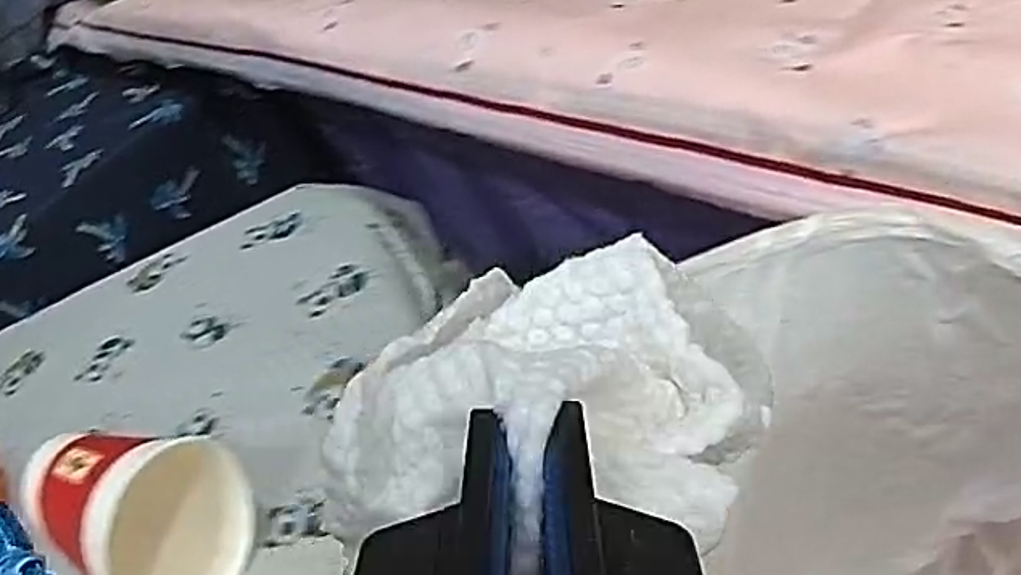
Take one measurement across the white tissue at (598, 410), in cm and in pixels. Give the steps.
True span ≈ 6.3 cm
Endpoints: (330, 477), (764, 369)
Span in pixels = sqrt((764 - 330)^2 + (477 - 369)^2) = 447 px
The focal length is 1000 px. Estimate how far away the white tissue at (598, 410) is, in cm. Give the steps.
Distance = focal length * true span / span in pixels = 1000 * 6.3 / 447 = 14.1 cm
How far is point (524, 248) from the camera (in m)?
0.901
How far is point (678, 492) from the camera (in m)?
0.121
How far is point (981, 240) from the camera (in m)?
0.350
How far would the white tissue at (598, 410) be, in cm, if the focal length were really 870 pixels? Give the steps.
Distance = focal length * true span / span in pixels = 870 * 6.3 / 447 = 12.3 cm
